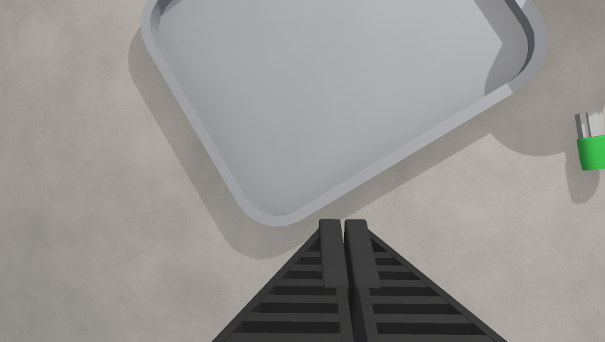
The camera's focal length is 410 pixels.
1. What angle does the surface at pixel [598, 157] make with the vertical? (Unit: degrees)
Approx. 87 degrees
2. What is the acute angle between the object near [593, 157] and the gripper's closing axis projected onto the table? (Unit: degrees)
Approx. 80 degrees
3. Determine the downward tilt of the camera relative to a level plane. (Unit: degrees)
Approx. 78 degrees
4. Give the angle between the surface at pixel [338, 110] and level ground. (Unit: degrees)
Approx. 0 degrees
